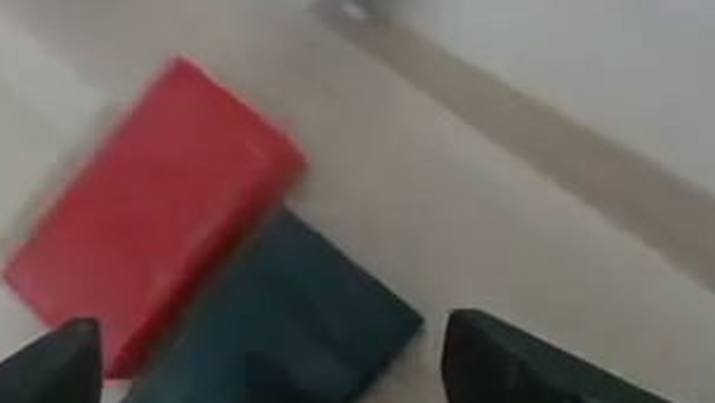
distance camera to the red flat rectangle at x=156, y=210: 154 mm
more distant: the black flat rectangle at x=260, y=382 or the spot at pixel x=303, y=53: the spot at pixel x=303, y=53
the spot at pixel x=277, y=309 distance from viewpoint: 147 mm
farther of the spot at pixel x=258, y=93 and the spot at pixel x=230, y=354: the spot at pixel x=258, y=93
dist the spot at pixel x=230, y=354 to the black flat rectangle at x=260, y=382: 8 mm
